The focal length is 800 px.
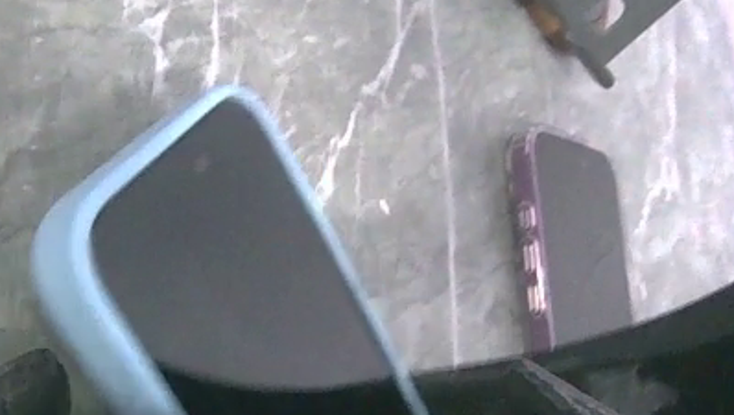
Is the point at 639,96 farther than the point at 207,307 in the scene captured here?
Yes

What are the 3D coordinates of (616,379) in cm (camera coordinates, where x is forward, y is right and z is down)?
(19.4, 6.0, 4.2)

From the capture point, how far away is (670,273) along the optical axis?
407 millimetres

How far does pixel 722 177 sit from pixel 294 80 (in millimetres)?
369

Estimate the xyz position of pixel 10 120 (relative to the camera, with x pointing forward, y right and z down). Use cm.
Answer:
(15.3, -7.0, -1.7)

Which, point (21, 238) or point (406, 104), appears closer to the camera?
point (21, 238)

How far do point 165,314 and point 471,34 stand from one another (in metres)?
0.19

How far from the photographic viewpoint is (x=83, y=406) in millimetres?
151

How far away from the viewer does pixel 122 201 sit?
138 mm

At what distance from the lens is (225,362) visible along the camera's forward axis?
150 millimetres

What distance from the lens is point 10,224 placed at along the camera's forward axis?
148 mm

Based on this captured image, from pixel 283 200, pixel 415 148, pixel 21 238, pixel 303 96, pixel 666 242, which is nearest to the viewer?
pixel 21 238

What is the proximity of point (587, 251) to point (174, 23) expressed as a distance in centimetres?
18.7

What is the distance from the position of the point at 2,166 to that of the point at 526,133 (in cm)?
19.9

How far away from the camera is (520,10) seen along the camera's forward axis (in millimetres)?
337

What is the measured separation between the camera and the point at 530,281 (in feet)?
0.93

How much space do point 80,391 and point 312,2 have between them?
132 millimetres

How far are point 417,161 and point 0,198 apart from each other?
14.0 centimetres

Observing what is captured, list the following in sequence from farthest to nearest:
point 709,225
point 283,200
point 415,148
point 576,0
point 709,225 > point 576,0 > point 415,148 > point 283,200

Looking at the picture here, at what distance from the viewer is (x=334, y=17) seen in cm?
24.0

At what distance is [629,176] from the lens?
1.280 feet

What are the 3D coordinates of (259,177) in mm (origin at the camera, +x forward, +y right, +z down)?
(175, -24, -6)
